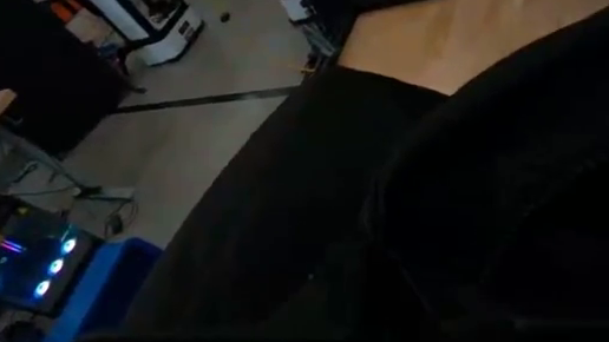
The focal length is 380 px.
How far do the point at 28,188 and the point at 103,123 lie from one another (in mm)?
1110

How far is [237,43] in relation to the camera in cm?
300.1

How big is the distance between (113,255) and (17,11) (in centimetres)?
251.9

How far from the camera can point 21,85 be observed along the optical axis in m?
2.86

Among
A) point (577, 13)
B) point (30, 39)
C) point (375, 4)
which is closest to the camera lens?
point (577, 13)

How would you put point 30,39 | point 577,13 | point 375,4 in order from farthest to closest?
point 30,39 > point 375,4 > point 577,13

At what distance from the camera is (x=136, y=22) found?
3.11 metres

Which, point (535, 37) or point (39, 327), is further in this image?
point (39, 327)

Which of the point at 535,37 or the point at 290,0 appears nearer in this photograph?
the point at 535,37

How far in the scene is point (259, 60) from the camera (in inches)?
105.75

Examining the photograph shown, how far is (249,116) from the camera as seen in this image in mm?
2358

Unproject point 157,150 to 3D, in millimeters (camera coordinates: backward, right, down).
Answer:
(-2646, -987, -139)

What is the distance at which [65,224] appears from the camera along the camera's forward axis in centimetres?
215.6

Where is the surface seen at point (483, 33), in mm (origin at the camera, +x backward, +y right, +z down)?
(-488, 235, -181)

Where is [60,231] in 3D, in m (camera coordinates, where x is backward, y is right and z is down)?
(-2.127, -1.312, 0.329)

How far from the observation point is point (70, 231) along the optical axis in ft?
7.11

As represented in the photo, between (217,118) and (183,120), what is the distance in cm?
34.0

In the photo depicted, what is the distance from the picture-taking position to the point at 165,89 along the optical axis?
123.70 inches

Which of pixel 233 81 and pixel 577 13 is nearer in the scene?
pixel 577 13

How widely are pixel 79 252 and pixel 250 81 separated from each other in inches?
56.43

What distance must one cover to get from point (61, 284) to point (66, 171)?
0.73m

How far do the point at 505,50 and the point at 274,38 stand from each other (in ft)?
8.20

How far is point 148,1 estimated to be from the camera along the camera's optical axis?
10.608ft
